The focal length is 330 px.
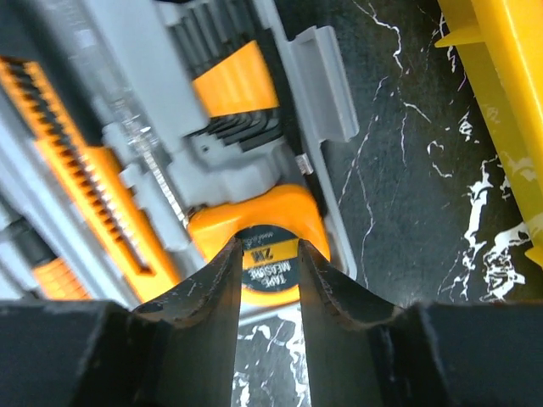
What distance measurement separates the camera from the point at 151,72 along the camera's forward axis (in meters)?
0.135

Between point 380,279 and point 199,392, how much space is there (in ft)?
0.501

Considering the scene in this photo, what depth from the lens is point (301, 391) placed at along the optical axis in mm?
235

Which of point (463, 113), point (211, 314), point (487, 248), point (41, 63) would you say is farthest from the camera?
point (487, 248)

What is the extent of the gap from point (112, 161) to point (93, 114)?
0.021 metres

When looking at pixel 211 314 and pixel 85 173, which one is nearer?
pixel 211 314

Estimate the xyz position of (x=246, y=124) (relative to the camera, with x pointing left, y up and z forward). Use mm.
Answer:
(13, 37, 147)

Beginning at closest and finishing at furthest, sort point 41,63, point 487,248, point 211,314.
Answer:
point 211,314 < point 41,63 < point 487,248

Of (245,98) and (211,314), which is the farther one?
(245,98)

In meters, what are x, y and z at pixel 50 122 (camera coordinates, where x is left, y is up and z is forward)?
(0.094, 0.035, 0.138)

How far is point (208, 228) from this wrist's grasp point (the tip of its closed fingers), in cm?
3.1

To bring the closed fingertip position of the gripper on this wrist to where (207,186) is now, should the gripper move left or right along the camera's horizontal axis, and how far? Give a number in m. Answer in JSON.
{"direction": "left", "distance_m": 0.030}

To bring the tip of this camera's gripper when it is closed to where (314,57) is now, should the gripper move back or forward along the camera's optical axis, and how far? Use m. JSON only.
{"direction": "back", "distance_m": 0.032}

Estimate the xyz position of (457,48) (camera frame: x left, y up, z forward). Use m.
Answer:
(-0.081, 0.070, 0.146)

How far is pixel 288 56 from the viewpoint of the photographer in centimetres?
12.7

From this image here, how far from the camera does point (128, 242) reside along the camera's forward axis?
16.2 centimetres

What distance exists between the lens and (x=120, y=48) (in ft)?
0.432

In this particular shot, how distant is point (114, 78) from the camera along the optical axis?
0.448ft

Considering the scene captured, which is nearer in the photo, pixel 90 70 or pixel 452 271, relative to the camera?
pixel 90 70

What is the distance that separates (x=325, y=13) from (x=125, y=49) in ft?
0.282

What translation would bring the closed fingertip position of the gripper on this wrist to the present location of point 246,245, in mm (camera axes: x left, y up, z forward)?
(12, 1, 7)

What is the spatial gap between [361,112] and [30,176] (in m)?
0.156

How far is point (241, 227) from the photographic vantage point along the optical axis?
154 mm

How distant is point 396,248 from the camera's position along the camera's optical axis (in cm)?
19.1

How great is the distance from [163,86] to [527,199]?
0.588 feet

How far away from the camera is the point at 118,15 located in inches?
5.02

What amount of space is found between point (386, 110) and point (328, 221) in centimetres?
6.1
